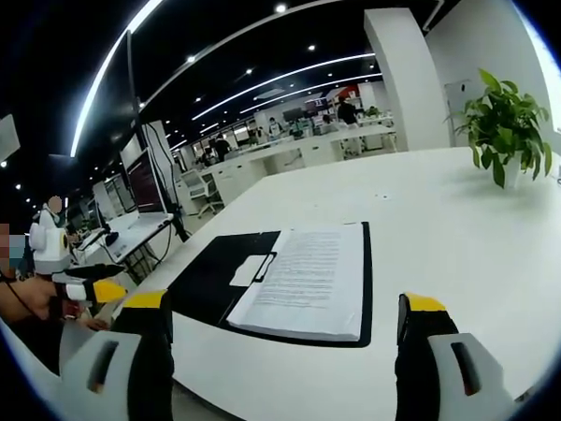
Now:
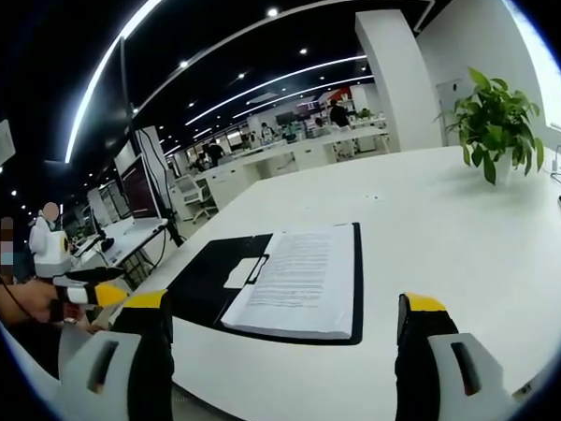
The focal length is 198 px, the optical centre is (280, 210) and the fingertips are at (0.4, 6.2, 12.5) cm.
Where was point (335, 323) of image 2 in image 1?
[344, 324]
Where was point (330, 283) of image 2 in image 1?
[339, 284]
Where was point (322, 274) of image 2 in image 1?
[331, 274]
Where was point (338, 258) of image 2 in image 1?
[347, 258]
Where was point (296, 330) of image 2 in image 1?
[304, 331]
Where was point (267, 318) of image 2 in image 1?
[274, 318]
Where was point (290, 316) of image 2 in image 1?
[298, 317]
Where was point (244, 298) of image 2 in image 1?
[251, 297]
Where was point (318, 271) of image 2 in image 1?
[327, 271]
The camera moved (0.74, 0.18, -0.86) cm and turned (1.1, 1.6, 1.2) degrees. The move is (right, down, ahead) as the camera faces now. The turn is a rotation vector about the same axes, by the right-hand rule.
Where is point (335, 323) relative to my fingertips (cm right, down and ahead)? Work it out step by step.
Match in image 1: (344, 324)
Lens distortion: too large to triangulate
Depth by eye ≈ 23.7 cm
Right of the camera ≈ 7.6 cm
Down from the camera ≈ 15.7 cm
From the fingertips = (right, down, depth) - fingertips = (7.6, 15.7, 23.7) - (0.4, 6.2, 12.5) = (7.2, 9.5, 11.2) cm
Between the fingers? no
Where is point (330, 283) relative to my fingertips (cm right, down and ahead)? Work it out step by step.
Match in image 1: (339, 284)
Lens distortion: small
Corrected for the turn = (339, 284) rotated by (-1.1, -1.6, -1.2) degrees = (335, 287)
Parallax in x = 335 - 330 = 5 px, too small to triangulate
Depth by eye ≈ 31.3 cm
Right of the camera ≈ 8.4 cm
Down from the camera ≈ 12.4 cm
From the fingertips = (right, down, depth) - fingertips = (8.4, 12.4, 31.3) - (0.4, 6.2, 12.5) = (8.0, 6.2, 18.8) cm
Between the fingers? no
